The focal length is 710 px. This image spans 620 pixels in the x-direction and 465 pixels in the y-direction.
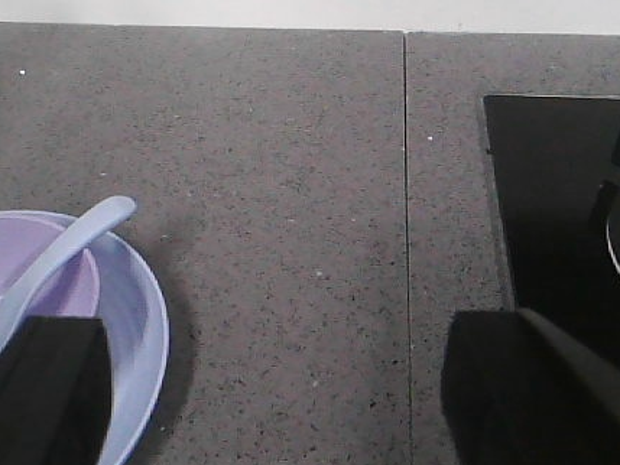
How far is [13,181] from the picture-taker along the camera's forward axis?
509 millimetres

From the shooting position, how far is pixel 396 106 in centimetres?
56.7

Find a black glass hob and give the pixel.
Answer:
(551, 198)

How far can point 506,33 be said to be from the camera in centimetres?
64.1

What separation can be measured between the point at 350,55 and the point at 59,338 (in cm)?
55.5

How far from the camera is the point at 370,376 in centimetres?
39.5

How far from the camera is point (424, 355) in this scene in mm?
404

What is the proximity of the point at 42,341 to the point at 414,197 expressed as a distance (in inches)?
16.20

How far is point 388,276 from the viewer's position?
0.44 meters

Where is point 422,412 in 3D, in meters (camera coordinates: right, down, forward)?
(0.057, 0.092, 0.380)

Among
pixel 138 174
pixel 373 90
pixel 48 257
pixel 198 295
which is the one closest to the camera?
pixel 48 257

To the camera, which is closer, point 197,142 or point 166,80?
point 197,142

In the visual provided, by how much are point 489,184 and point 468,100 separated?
0.10m

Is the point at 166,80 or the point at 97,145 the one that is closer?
the point at 97,145

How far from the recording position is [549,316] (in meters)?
0.42

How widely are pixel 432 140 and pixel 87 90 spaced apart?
29.0 centimetres

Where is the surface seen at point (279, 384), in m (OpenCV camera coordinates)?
(-0.017, 0.081, 0.392)

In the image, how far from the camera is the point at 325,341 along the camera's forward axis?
411 mm
